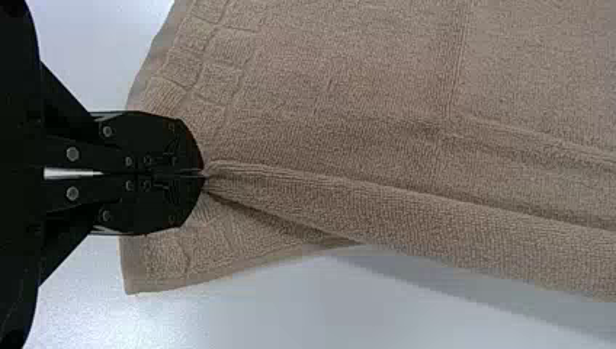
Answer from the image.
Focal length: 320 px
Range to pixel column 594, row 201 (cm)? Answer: 20 centimeters.
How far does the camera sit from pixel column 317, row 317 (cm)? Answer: 20 centimeters.
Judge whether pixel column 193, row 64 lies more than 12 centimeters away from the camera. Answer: Yep.
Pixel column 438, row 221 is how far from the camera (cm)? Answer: 19 centimeters.
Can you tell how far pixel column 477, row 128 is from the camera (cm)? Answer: 21 centimeters.
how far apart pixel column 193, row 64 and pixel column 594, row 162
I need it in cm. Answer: 29 centimeters.
